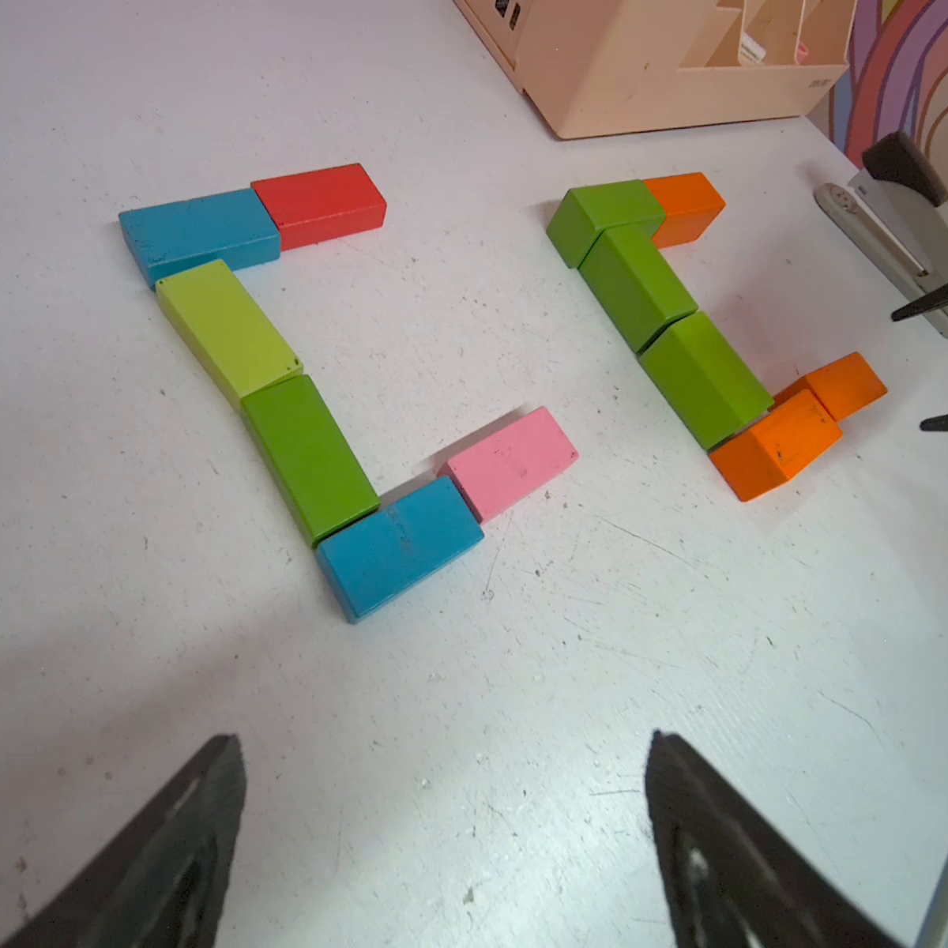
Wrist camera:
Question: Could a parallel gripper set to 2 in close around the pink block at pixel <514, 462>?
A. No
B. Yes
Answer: B.

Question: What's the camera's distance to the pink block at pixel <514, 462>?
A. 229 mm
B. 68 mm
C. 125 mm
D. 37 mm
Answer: A.

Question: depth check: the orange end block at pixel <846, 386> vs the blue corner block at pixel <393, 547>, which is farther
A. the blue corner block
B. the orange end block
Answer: B.

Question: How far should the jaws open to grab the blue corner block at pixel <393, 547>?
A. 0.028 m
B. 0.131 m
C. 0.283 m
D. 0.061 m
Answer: A.

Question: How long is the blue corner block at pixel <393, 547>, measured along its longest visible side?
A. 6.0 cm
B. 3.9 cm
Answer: A.

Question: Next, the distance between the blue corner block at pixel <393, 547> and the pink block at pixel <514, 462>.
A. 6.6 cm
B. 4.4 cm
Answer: A.

